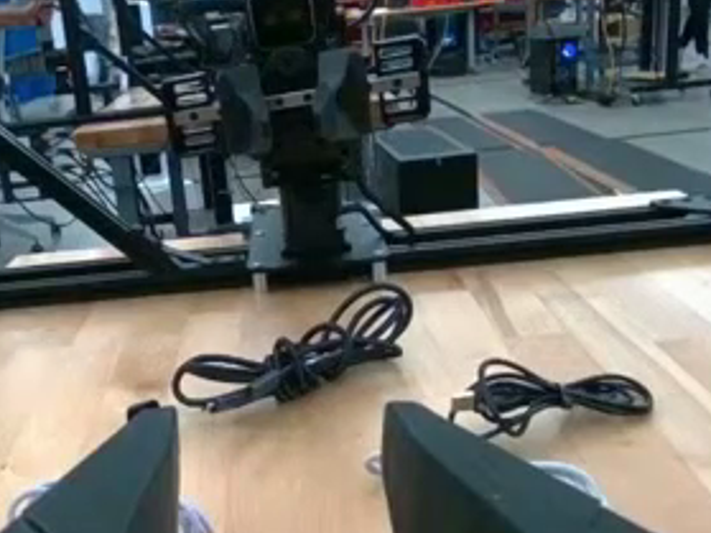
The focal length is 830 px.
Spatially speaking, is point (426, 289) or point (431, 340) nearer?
point (431, 340)

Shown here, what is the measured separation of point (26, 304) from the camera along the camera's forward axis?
754 millimetres

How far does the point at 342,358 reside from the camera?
0.559 m

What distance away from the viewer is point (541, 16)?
5345mm

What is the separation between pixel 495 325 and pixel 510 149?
3773 mm

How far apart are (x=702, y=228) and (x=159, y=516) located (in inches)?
31.95

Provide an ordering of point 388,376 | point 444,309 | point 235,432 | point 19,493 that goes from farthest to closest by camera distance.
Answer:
1. point 444,309
2. point 388,376
3. point 235,432
4. point 19,493

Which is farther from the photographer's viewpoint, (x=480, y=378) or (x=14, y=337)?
(x=14, y=337)

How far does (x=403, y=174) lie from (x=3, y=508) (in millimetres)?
2274

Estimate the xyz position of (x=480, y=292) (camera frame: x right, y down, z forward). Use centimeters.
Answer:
(10.1, 2.2, 71.9)

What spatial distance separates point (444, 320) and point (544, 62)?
4.950m

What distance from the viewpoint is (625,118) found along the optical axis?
4921 millimetres

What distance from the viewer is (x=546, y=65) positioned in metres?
5.318

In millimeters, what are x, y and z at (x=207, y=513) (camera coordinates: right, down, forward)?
(-77, 128, 413)

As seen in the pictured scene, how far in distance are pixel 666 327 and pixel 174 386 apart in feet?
1.158

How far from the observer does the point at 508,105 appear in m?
5.369

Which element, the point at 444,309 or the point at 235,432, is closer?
the point at 235,432

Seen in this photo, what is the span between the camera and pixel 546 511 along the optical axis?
2.98 inches

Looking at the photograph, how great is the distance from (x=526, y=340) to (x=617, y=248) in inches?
9.54

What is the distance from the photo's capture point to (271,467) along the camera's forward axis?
0.455 meters

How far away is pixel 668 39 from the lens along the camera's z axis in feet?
17.077

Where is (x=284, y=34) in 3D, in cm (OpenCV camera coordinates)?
(-5.3, -16.3, 58.7)

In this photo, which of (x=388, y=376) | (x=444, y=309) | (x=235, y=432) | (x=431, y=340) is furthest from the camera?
(x=444, y=309)
